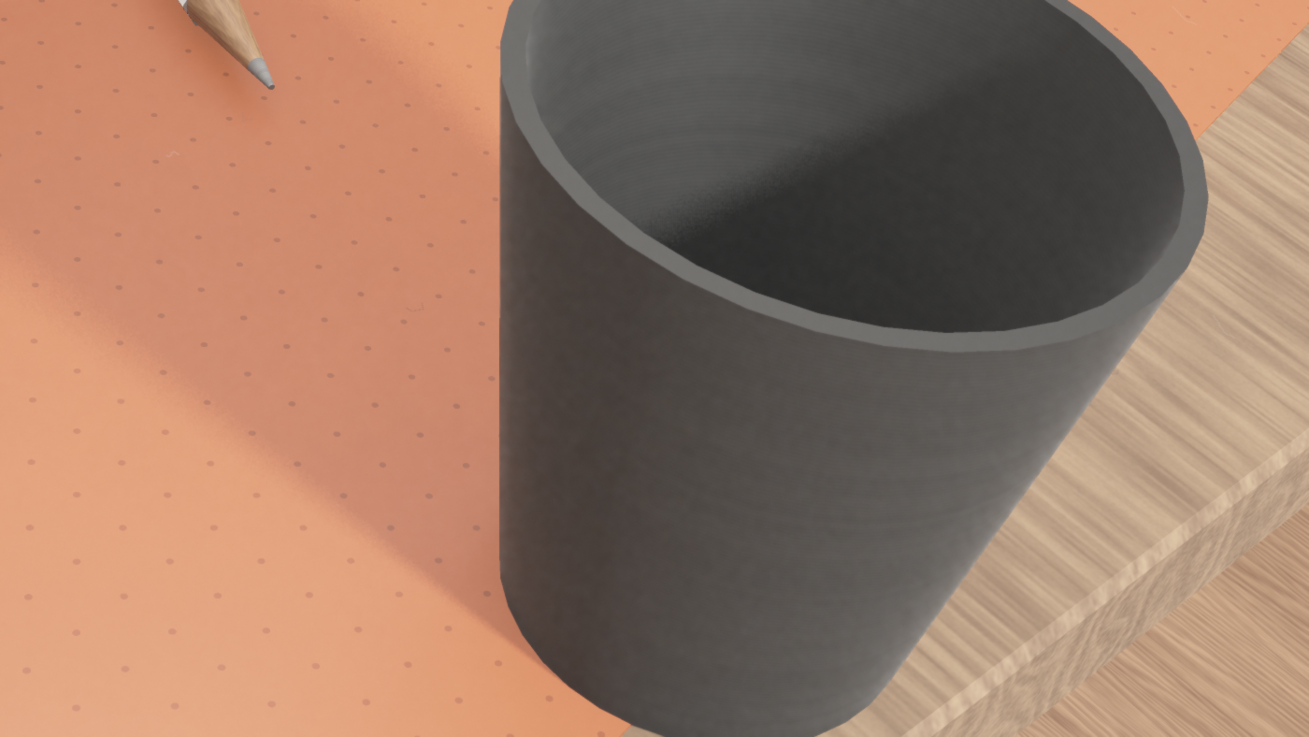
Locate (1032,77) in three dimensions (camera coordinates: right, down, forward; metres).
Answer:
(0.050, -0.039, 0.300)

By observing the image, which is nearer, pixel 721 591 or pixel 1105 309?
pixel 1105 309

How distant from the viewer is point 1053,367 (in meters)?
0.25

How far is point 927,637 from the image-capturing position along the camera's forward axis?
329mm

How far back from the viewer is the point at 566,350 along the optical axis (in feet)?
0.86

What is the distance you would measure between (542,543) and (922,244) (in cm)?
7.1

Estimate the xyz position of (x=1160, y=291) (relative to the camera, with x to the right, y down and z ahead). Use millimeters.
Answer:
(57, -9, 255)

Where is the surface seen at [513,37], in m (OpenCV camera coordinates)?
(-0.017, -0.039, 0.266)

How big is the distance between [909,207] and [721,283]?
84mm

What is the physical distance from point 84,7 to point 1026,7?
181 millimetres

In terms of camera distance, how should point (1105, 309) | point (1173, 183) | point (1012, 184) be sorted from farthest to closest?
point (1012, 184), point (1173, 183), point (1105, 309)

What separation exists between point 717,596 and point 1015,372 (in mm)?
53

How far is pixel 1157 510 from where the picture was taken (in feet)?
1.18

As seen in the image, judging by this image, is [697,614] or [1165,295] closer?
[1165,295]

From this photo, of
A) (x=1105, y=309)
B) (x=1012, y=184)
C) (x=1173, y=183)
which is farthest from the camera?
(x=1012, y=184)

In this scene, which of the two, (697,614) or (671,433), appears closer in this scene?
(671,433)

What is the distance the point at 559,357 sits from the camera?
0.27m

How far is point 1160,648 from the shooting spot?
4.659ft

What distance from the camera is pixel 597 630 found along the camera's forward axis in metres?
0.29

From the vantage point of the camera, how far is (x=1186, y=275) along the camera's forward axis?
40.6 centimetres

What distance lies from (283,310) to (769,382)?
12.7 cm

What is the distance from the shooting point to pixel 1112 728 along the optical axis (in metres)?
1.36
